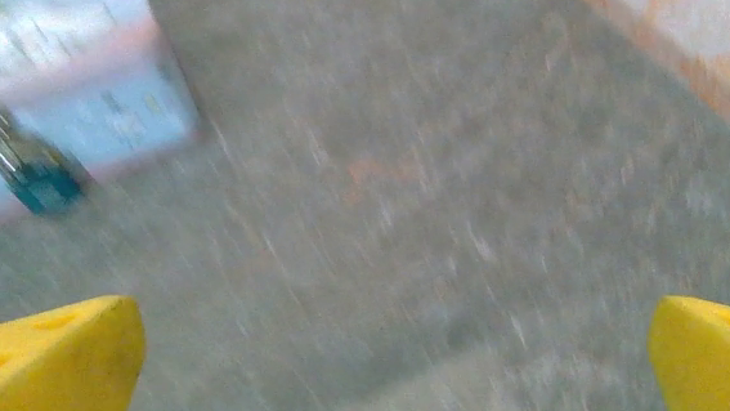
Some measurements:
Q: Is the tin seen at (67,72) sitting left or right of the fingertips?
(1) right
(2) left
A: 2
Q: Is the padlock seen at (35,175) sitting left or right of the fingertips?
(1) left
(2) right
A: 1
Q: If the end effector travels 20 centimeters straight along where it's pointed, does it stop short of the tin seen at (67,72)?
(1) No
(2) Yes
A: 1
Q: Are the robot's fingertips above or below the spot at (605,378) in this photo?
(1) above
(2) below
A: 1
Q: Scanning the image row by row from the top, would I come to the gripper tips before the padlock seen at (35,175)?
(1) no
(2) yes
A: 1
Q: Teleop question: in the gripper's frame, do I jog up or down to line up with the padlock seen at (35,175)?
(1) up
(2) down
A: 2
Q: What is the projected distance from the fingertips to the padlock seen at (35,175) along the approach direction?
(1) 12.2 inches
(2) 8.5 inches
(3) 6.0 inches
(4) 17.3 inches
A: 3
